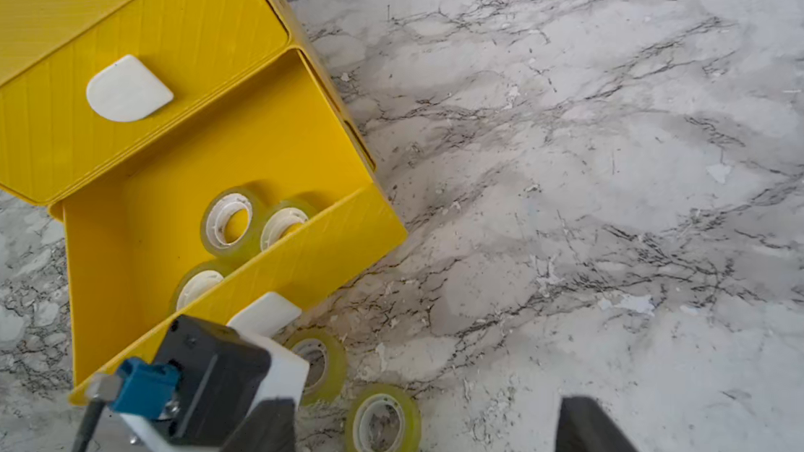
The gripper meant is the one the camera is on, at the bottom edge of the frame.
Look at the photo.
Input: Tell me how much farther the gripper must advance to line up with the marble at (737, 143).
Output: The marble at (737, 143) is 25.0 centimeters ahead.
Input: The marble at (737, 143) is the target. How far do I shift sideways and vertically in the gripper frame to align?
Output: You'd move 22.8 centimeters to the right and 5.9 centimeters down.
